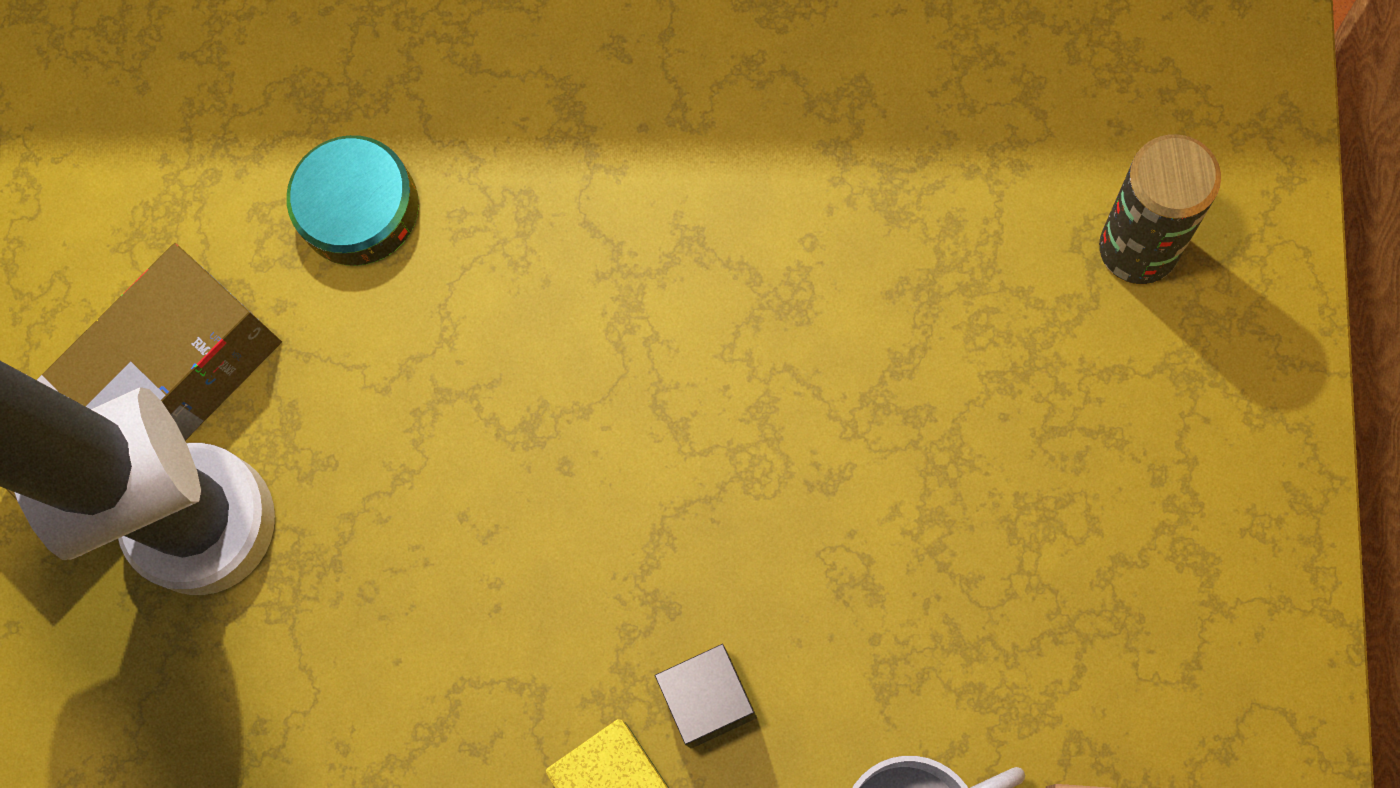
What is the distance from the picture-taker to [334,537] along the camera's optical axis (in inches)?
45.01

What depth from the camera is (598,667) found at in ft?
3.637

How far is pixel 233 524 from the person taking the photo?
1.115 meters

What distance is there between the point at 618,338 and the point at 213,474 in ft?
0.917

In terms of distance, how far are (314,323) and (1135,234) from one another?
0.547 meters

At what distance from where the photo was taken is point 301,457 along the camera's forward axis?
3.802 feet

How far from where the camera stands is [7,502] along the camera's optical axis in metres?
1.167

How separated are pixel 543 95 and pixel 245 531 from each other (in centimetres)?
36.4

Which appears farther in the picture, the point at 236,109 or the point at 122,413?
the point at 236,109

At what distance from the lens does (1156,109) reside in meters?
1.175

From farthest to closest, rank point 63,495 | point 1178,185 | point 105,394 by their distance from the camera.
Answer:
point 105,394, point 1178,185, point 63,495

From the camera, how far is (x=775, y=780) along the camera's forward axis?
108.2 centimetres

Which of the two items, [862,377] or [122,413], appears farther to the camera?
[862,377]

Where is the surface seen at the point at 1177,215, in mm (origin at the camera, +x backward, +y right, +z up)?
(-1018, 282, 105)

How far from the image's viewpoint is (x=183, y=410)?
3.724 ft

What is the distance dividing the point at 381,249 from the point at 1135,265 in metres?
0.500

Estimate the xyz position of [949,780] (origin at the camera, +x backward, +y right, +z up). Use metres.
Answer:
(-1.024, 0.148, -0.229)

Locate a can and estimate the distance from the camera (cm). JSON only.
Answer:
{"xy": [352, 200], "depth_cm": 116.5}
